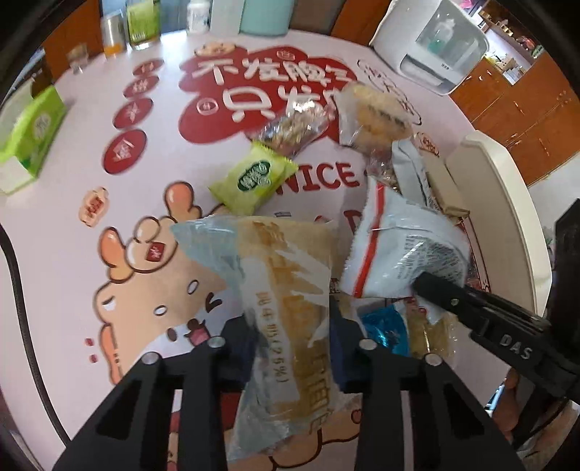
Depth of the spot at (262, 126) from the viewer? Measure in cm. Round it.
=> around 21 cm
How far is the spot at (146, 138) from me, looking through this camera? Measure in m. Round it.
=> around 0.18 m
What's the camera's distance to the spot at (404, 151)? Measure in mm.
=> around 173 mm
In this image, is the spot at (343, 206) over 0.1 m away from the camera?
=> yes
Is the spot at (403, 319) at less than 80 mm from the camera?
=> no
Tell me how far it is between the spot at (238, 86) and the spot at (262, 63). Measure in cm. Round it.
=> around 9 cm
